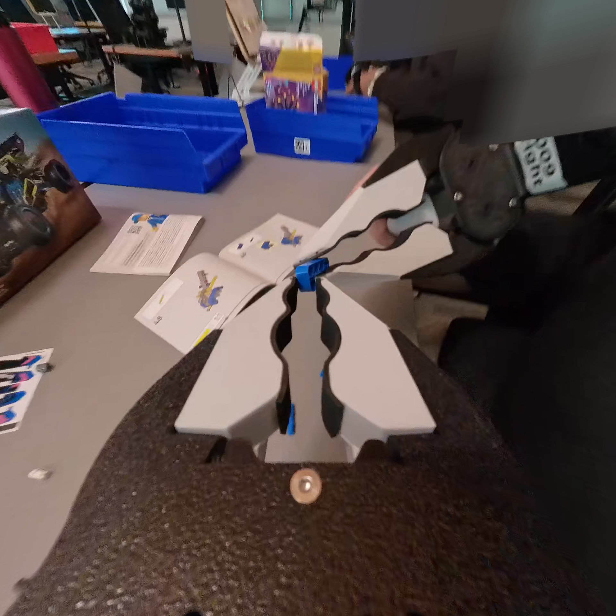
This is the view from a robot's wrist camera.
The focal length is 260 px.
> Which sits closer to the camera, the surface at <450, 182> or the surface at <124, 260>, in this frame?
The surface at <450, 182>
> the depth at the surface at <434, 424>? Answer in m.
0.065 m
> Which has the lower depth value, the surface at <523, 251> or the surface at <62, 188>?
The surface at <523, 251>
> Compute the depth of the surface at <106, 12> in camera coordinates. Answer in m.
2.527 m
> What's the z-distance of the surface at <69, 82> from the camera? Answer in m.
3.792 m
